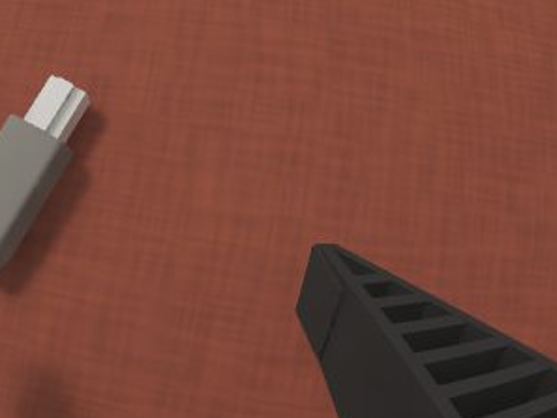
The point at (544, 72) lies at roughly 6.2 inches from the camera.
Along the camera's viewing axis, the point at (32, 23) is 5.5 inches out.
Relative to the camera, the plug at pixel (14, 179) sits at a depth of 4.7 inches.
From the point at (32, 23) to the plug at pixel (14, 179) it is 2.1 inches.
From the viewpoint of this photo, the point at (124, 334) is 5.1 inches away.
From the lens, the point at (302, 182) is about 5.6 inches away.
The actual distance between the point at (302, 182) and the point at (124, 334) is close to 2.4 inches.
